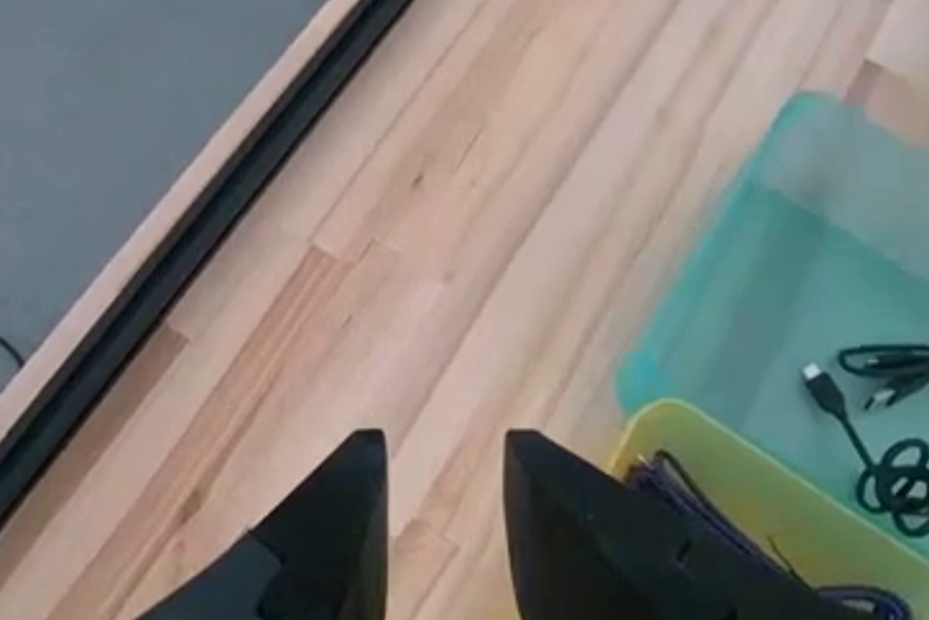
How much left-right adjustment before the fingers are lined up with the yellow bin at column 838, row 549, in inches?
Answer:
right: 7.6
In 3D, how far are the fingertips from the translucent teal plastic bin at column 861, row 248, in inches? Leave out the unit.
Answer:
17.5
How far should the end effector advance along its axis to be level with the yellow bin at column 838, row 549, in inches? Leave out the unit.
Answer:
8.4
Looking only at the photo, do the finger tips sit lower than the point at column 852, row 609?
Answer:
no
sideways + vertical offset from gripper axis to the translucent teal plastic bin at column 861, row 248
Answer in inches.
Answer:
right: 10.3 and down: 2.4
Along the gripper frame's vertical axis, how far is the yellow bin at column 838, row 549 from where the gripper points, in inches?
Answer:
down: 6.3
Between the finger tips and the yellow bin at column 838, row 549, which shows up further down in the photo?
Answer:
the yellow bin at column 838, row 549
